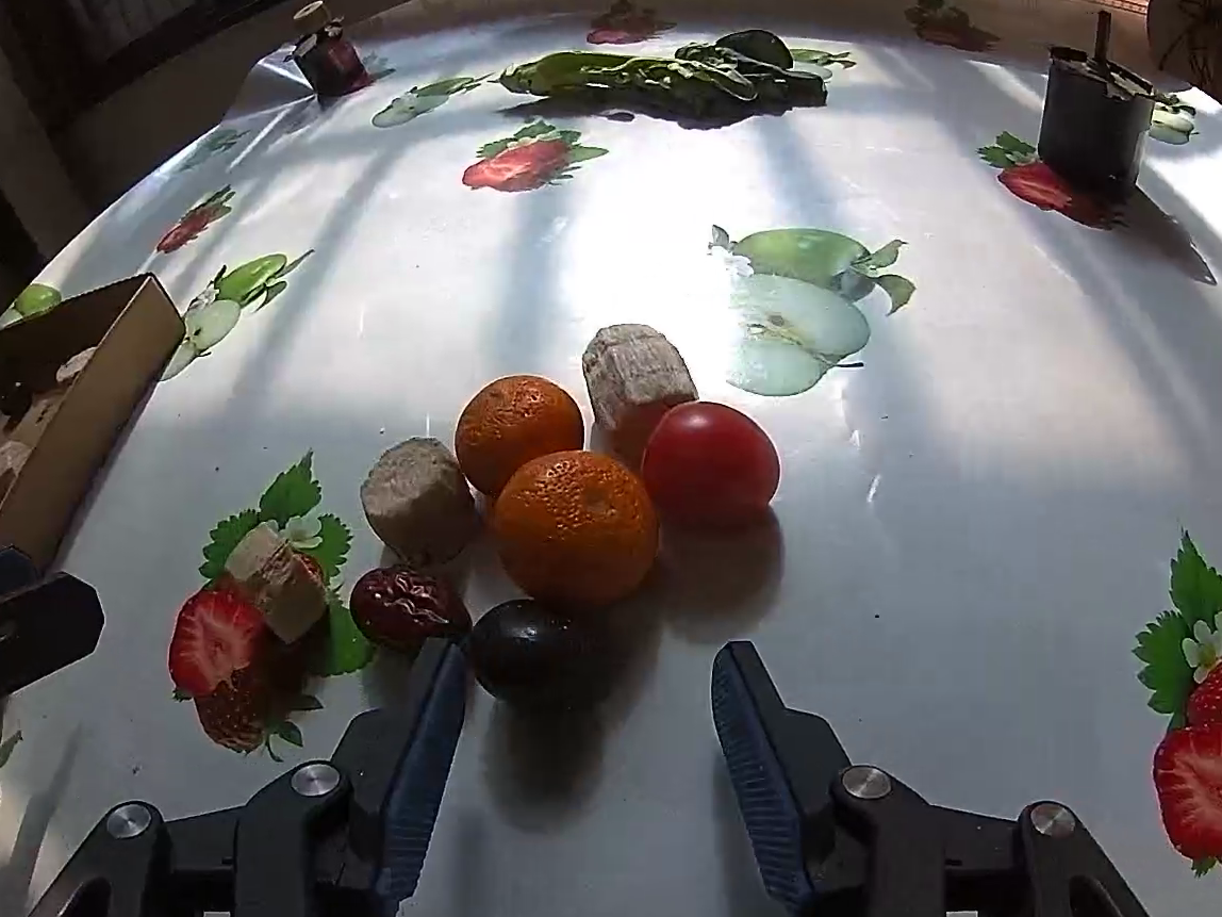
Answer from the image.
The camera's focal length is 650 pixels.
To make the dark cup's bounding box enclose the dark plum as well, do you extend it on the left or right side? Answer in JSON.
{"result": "left"}
Pulled directly away from the camera, would the dark plum lead the way ahead of the dark cup? Answer in JSON.
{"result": "no"}
If an object at the centre and the dark cup were listed from left to right, would the dark cup be listed after or before the centre object? Answer in JSON.
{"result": "after"}
Would you be wrong to say the red date is in neither the centre nor the right of the picture? Answer in JSON.
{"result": "no"}
Does the small bottle at pixel [326, 53] lie within pixel columns width / 2 to width? Answer in JSON.
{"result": "no"}
After turning the image a quarter turn clockwise, would the small bottle at pixel [326, 53] sit below or above the dark plum? Answer in JSON.
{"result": "above"}
